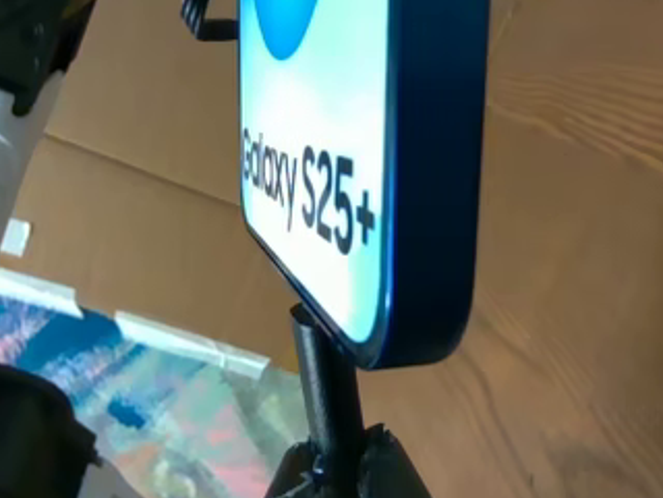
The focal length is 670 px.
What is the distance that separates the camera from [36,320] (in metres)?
0.939

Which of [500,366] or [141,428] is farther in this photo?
[141,428]

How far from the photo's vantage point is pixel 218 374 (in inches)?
39.44

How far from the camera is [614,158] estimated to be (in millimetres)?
570

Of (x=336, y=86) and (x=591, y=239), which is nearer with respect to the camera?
(x=336, y=86)

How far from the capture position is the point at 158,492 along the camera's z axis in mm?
1036

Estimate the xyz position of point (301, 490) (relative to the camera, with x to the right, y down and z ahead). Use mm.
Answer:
(-3, 27, 76)

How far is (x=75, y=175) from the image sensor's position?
34.47 inches

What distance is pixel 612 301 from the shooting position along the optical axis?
1.674ft

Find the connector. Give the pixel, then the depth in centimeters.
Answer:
(324, 382), 8.8 centimeters

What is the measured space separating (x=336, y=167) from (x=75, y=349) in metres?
0.980

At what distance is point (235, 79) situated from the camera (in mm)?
863

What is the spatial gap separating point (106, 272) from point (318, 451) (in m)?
0.889

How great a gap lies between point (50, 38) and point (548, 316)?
1.541 ft

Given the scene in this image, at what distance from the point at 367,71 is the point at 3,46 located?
8.27 inches

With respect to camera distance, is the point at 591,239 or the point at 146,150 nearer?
the point at 591,239

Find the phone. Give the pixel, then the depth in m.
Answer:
(344, 104), 0.059 m

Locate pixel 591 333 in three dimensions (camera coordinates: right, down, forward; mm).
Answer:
(201, 65, 521)

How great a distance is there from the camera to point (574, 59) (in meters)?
0.689
